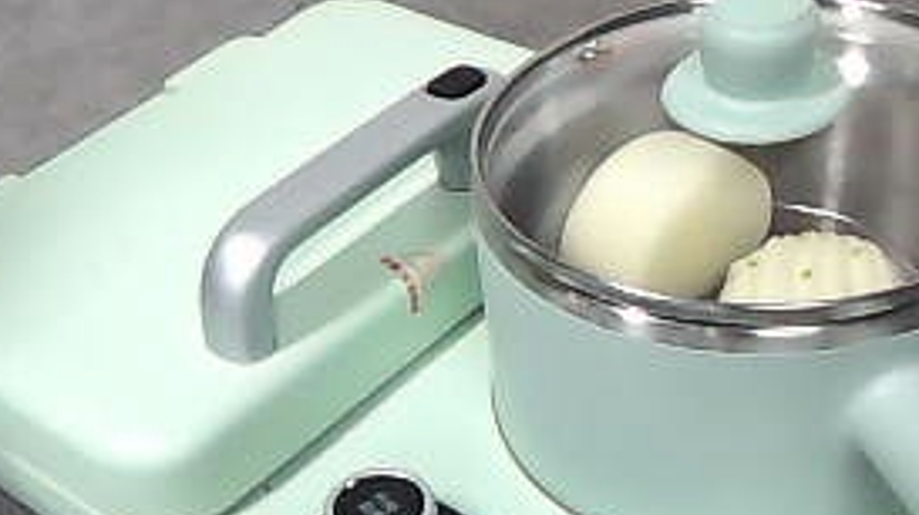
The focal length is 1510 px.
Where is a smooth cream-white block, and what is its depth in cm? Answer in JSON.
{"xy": [674, 207], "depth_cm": 44.6}
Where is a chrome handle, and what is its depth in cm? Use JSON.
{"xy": [435, 119], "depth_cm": 48.3}
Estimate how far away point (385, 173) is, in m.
0.47
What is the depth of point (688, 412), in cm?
39.1
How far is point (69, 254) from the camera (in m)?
0.52
